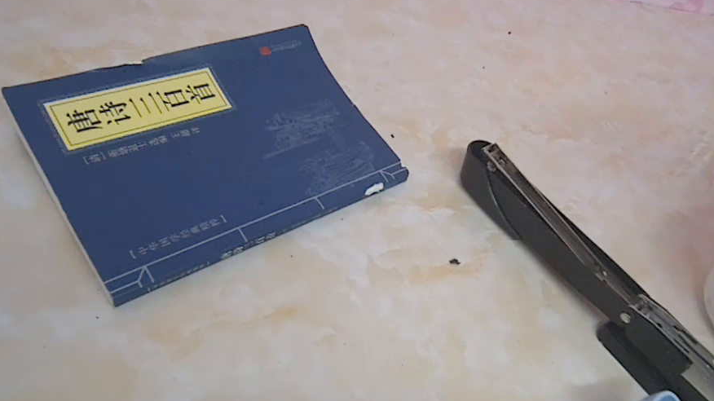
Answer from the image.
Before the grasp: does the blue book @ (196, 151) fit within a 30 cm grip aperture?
Yes
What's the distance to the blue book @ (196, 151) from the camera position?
12.2 in
